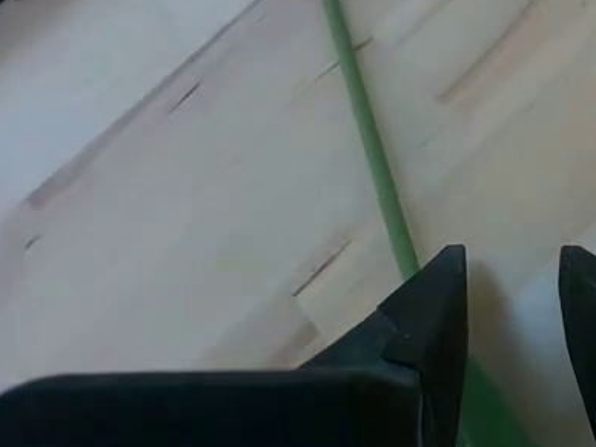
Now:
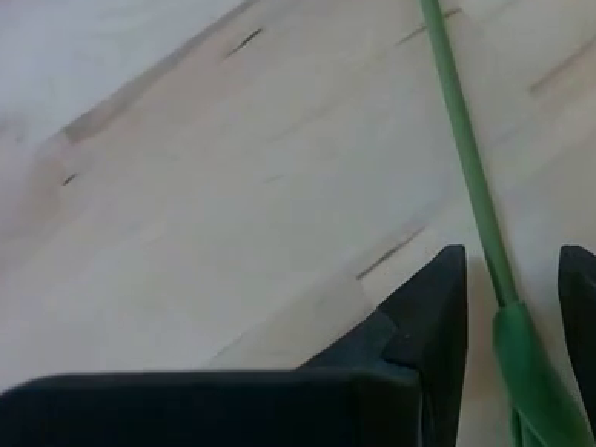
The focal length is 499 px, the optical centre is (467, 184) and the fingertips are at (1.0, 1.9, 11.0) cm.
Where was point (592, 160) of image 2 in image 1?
[501, 155]
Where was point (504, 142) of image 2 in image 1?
[420, 148]
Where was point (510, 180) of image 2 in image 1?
[426, 184]
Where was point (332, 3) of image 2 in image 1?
[261, 51]
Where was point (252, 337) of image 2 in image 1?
[206, 358]
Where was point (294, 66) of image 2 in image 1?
[229, 111]
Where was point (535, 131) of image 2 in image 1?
[446, 136]
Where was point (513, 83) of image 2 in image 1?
[425, 95]
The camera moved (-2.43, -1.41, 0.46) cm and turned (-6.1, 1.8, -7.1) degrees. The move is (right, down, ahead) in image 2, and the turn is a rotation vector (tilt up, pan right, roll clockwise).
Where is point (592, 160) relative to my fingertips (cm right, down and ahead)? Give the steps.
In image 1: (501, 155)
Lens distortion: small
Without the rotation = (501, 155) rotated by (6.1, -1.8, 7.1) degrees = (492, 105)
Shift in x = 492 - 592 = -100 px
Pixels from centre = 492 - 467 = 25 px
Depth = (focal length · move right - pixels from centre · move ahead) / shift = (499 · (-2.43) - 25 · 0.46) / (-100) = (-1212.57 - 11.5) / (-100) = -1224.07 / (-100) = 12.2 cm
Right of the camera = (x - centre x) · depth / focal length = (592 - 467) · 12.2 / 499 = 3.1 cm
Down from the camera = (y - centre y) · depth / focal length = (160 - 184) · 12.2 / 499 = -0.6 cm
From the fingertips = (right, down, depth) - fingertips = (3.1, -0.6, 12.2) - (1.0, 1.9, 11.0) = (2.1, -2.5, 1.2) cm
Between the fingers? no
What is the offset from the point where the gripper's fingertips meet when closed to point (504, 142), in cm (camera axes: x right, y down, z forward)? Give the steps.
In image 1: (420, 148)
Lens distortion: small
Without the rotation = (420, 148) rotated by (6.1, -1.8, 7.1) degrees = (412, 87)
Shift in x = 412 - 504 = -92 px
Pixels from centre = 412 - 467 = -55 px
Depth = (focal length · move right - pixels from centre · move ahead) / shift = (499 · (-2.43) - (-55) · 0.46) / (-92) = (-1212.57 - (-25.3)) / (-92) = -1187.27 / (-92) = 12.9 cm
Right of the camera = (x - centre x) · depth / focal length = (504 - 467) · 12.9 / 499 = 1.0 cm
Down from the camera = (y - centre y) · depth / focal length = (142 - 184) · 12.9 / 499 = -1.1 cm
From the fingertips = (right, down, depth) - fingertips = (1.0, -1.1, 12.9) - (1.0, 1.9, 11.0) = (0.0, -3.0, 1.9) cm
Between the fingers? no
